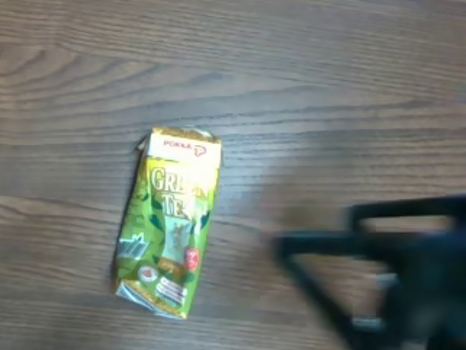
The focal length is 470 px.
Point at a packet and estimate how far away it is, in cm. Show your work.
Position in the image: (169, 214)
Opposite edges: (148, 308), (186, 129)
Size in the image = √((186 − 148)² + (308 − 129)²) = 183 px
Physical size ≈ 13.2 cm
Depth = focal length × physical size / size in the image = 470 × 13.2 / 183 = 33.9 cm
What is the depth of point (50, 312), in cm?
36.9
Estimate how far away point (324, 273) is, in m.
0.391
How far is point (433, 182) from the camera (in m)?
0.408
